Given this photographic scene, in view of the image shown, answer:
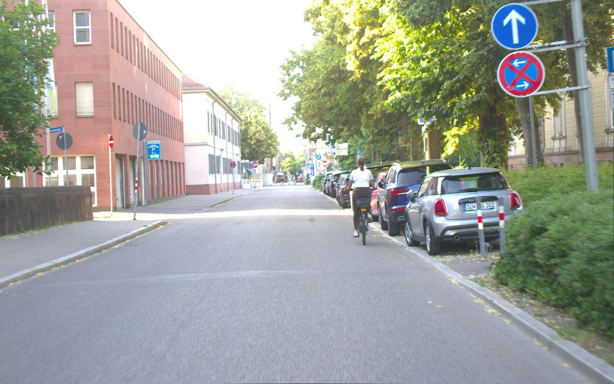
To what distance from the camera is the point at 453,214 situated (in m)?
18.3

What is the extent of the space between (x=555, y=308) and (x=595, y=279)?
1682 millimetres

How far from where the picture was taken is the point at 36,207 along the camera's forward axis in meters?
28.4

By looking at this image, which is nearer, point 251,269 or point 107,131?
point 251,269

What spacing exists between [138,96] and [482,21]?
21882 mm

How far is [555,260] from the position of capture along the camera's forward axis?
1121 centimetres

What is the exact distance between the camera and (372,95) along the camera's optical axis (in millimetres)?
51449

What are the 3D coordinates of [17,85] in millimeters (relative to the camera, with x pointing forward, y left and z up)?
(26273, 6886, 2443)

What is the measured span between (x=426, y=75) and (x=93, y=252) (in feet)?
51.0

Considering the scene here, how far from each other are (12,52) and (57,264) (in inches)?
357

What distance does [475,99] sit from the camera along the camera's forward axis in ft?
112

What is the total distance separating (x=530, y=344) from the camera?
31.9 feet

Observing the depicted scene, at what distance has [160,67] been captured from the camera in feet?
202

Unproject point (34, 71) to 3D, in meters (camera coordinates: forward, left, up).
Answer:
(26.86, 6.62, 2.84)

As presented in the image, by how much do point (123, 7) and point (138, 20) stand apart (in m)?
5.19

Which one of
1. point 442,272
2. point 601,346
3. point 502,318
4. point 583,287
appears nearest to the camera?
point 601,346

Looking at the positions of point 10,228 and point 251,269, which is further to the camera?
point 10,228

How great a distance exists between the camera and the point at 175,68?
231 feet

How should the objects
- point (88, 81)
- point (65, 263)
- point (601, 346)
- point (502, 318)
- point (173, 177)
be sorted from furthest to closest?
point (173, 177) → point (88, 81) → point (65, 263) → point (502, 318) → point (601, 346)

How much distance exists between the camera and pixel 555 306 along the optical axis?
11.2 metres

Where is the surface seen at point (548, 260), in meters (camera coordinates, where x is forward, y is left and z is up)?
(11.32, -2.51, -0.75)

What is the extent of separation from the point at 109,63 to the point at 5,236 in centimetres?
2202

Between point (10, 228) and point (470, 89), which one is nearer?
point (10, 228)
